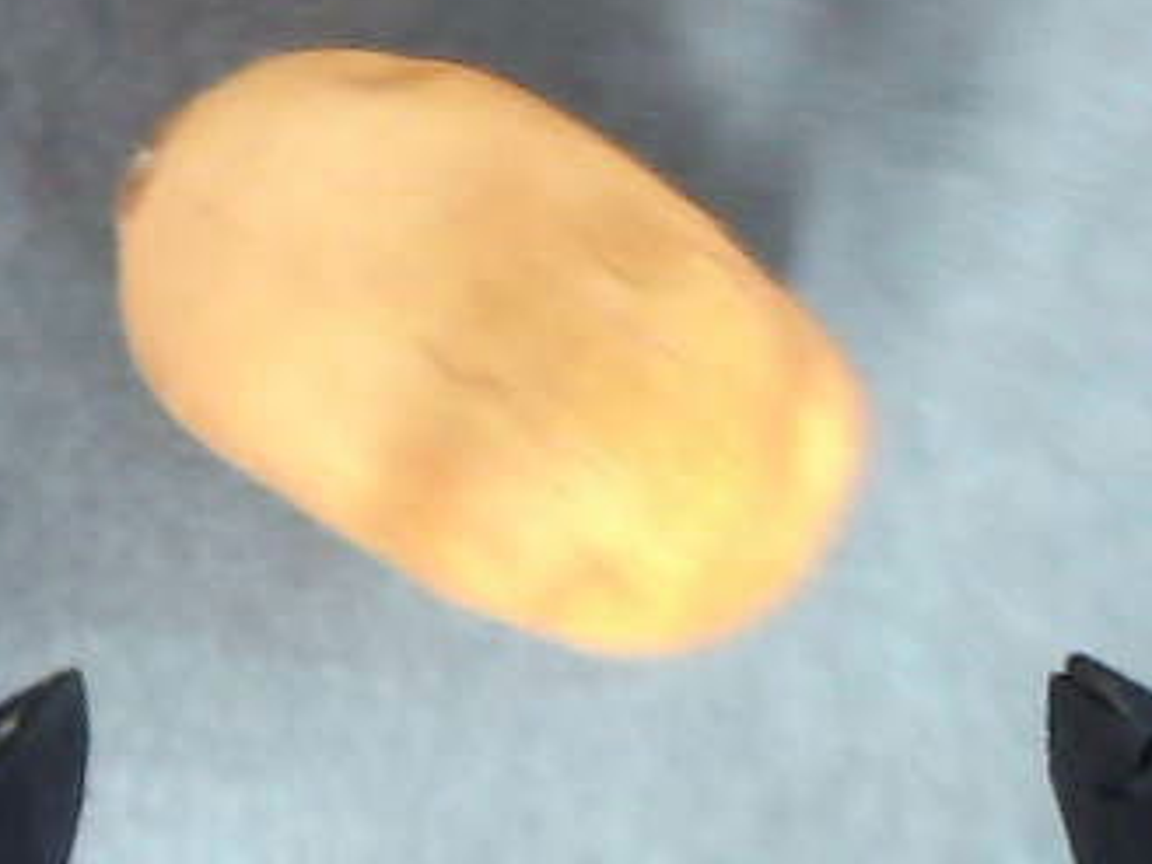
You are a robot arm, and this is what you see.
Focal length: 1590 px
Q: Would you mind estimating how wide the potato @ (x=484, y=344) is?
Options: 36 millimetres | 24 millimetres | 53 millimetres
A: 53 millimetres
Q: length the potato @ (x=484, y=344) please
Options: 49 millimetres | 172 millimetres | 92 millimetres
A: 92 millimetres
